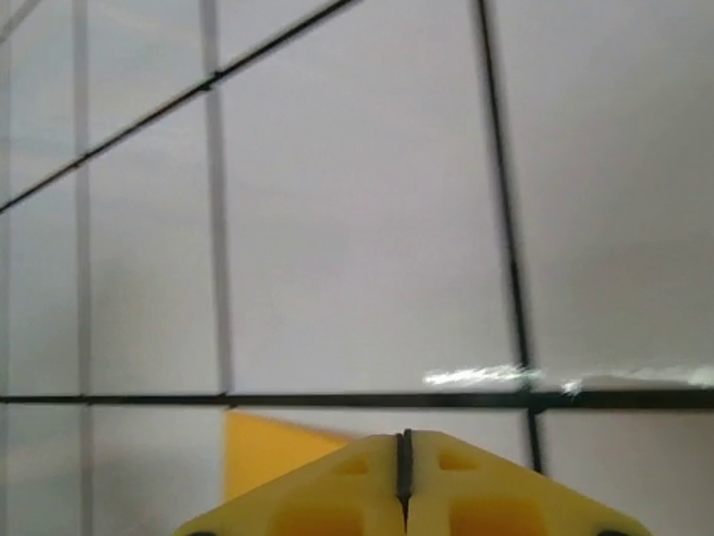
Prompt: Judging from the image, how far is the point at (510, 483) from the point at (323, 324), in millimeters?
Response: About 87 millimeters.

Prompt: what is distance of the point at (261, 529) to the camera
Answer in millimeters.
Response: About 67 millimeters.

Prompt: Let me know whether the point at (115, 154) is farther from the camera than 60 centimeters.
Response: No.

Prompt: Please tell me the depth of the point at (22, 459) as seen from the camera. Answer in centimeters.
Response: About 30 centimeters.

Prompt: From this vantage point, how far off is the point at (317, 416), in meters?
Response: About 0.16 meters.

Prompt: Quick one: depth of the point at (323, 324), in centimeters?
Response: About 16 centimeters.

